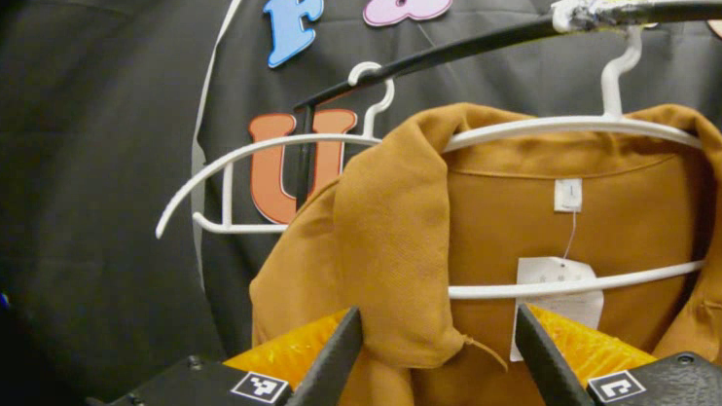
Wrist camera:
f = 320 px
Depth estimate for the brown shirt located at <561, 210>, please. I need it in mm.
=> ~132 mm
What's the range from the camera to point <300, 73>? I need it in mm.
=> ~692 mm
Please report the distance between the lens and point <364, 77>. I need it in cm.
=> ~28.8 cm
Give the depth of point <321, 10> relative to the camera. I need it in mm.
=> ~655 mm
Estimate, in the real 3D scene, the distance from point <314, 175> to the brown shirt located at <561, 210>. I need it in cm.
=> ~59.3 cm
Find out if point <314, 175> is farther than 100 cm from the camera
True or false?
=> False
